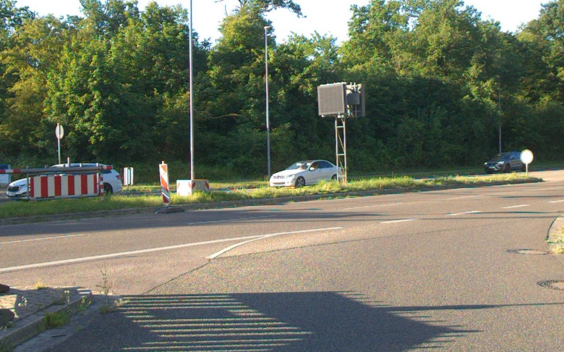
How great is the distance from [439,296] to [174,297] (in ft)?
9.32

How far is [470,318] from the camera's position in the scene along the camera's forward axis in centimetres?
724

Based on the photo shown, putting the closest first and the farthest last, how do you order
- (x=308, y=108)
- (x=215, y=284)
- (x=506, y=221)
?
(x=215, y=284)
(x=506, y=221)
(x=308, y=108)

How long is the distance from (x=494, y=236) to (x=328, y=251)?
3.87m

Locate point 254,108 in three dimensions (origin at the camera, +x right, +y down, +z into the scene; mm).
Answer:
(-2053, -4802, 57334)

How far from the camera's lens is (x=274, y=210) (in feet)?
69.5

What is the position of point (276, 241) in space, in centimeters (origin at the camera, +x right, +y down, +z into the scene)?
(-10, 107, 1333)

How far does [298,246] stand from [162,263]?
8.59 ft

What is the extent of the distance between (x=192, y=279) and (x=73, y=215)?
10.7 m

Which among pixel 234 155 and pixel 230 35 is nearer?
pixel 234 155

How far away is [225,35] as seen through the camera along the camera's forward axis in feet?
203

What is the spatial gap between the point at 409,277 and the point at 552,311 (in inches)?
92.2

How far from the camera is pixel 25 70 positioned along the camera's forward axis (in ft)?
182

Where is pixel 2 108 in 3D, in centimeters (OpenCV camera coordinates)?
(-2152, -495, 5867)

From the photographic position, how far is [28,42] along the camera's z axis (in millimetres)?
53558

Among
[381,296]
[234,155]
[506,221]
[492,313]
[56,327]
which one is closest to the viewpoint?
[56,327]

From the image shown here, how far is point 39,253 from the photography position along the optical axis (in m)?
12.3

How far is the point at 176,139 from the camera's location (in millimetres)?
53957

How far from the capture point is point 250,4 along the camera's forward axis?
241 ft

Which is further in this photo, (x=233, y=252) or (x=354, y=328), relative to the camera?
(x=233, y=252)

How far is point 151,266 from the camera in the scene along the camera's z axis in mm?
10611

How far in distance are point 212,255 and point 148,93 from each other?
5424 cm

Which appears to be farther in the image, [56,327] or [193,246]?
[193,246]
